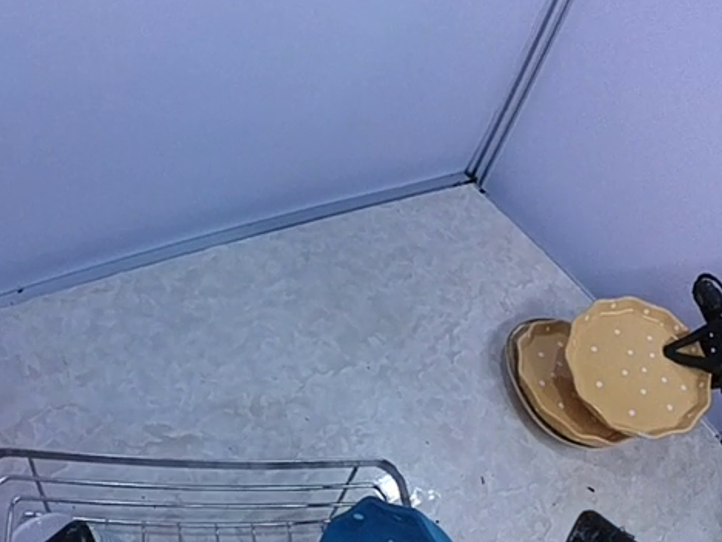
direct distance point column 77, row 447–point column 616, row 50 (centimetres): 88.2
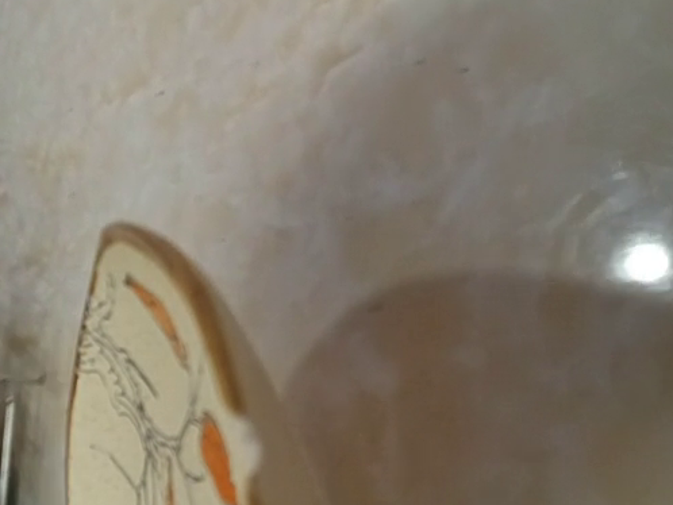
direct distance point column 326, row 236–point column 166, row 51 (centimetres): 14.8
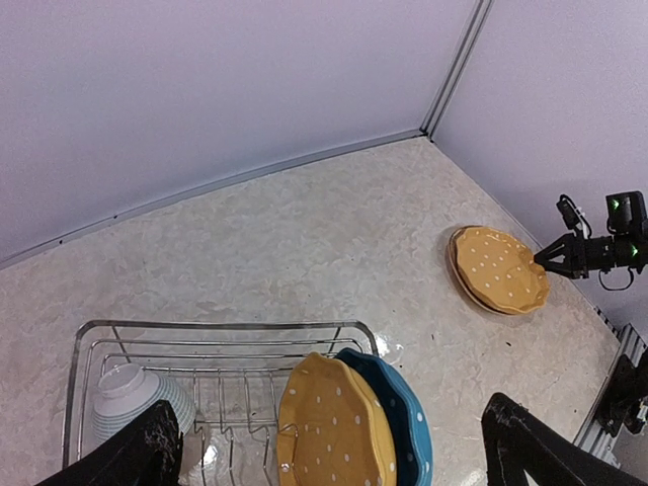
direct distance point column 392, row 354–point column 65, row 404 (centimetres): 43.6
